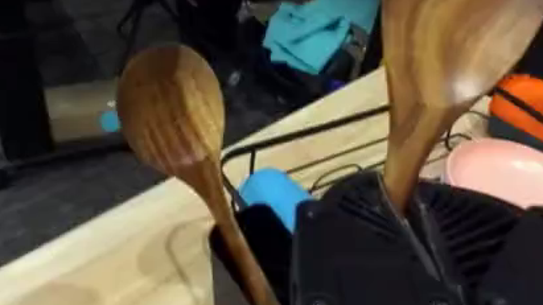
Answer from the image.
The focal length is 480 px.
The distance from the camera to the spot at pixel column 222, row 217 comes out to 324 mm.
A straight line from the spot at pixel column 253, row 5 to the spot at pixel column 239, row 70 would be 322 mm long.
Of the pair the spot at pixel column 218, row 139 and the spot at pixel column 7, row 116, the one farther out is the spot at pixel column 7, row 116.
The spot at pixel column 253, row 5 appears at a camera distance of 2331 mm.
